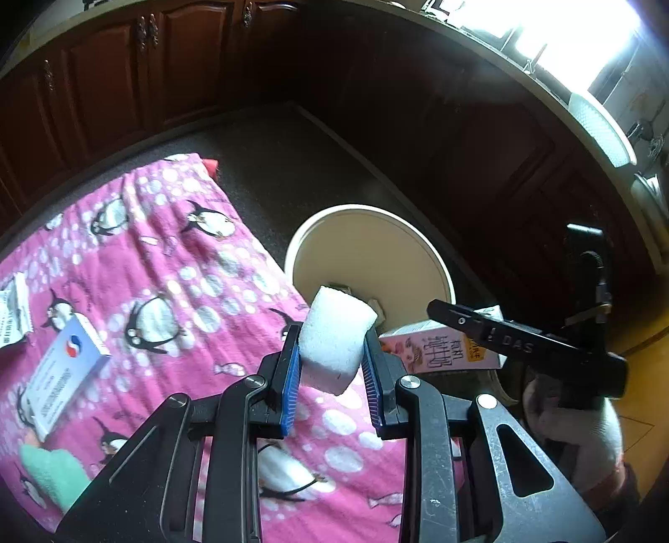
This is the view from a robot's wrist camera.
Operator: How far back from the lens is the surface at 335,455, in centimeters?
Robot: 14.3 centimeters
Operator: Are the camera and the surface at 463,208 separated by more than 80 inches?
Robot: no
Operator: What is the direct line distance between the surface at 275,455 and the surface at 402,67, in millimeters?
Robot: 1128 millimeters
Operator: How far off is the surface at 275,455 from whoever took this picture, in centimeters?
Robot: 14.3 centimeters
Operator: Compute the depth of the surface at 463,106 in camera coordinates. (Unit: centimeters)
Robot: 66.0 centimeters
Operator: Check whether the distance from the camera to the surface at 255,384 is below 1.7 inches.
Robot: no
